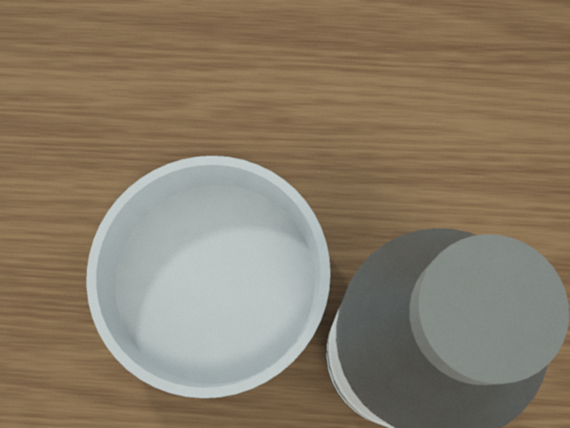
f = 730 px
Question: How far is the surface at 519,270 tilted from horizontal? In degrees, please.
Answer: 0 degrees

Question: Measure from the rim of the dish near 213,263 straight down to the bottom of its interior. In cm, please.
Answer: 2.3 centimetres

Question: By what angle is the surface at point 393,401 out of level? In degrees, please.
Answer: 66 degrees

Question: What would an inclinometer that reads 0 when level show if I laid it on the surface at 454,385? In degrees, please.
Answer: 65 degrees

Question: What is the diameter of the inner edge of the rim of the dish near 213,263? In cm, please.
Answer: 9.1 centimetres

